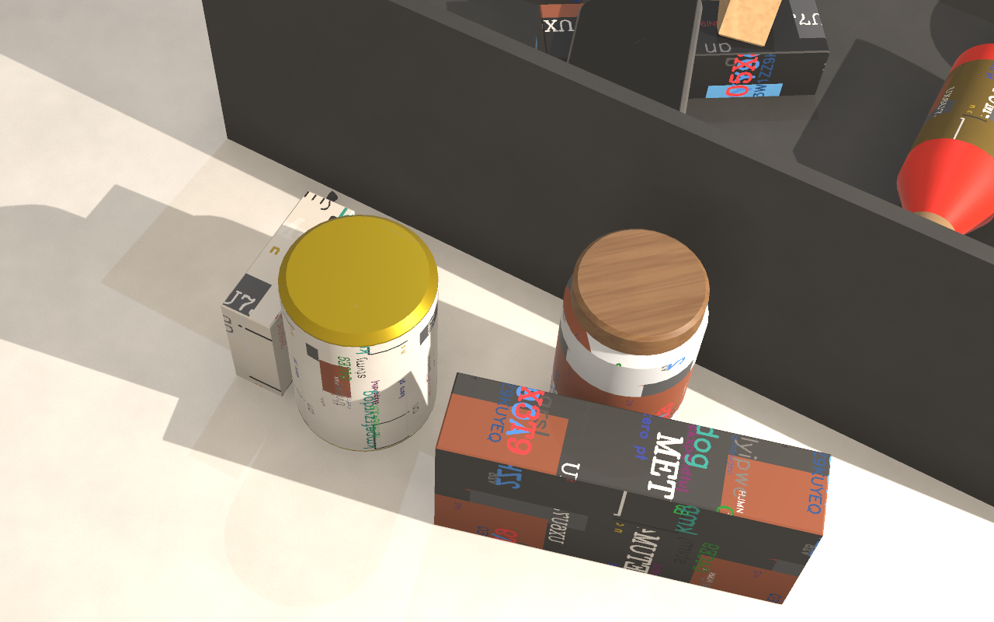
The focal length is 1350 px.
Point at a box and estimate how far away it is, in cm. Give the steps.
Position in the image: (628, 488)
Endpoints: (436, 447), (822, 533)
Size in pixels = √((822 - 436)² + (533 - 447)²) = 395 px
Actual size ≈ 17.4 cm
Distance = focal length · actual size / size in pixels = 1350 · 17.4 / 395 = 59.5 cm
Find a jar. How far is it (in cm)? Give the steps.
Position in the image: (632, 323)
Endpoints: (614, 405), (652, 231)
Size in pixels = √((652 - 614)² + (405 - 231)²) = 178 px
Actual size ≈ 8.2 cm
Distance = focal length · actual size / size in pixels = 1350 · 8.2 / 178 = 62.2 cm
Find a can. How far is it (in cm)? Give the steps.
Position in the image: (361, 330)
Endpoints: (285, 333), (437, 333)
Size in pixels = 437 - 285 = 152 px
Actual size ≈ 7.1 cm
Distance = focal length · actual size / size in pixels = 1350 · 7.1 / 152 = 63.1 cm
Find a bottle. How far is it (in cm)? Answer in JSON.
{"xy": [956, 149], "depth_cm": 74.8}
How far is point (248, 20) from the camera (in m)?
0.707
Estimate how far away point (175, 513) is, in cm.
67.3
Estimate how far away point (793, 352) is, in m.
0.683
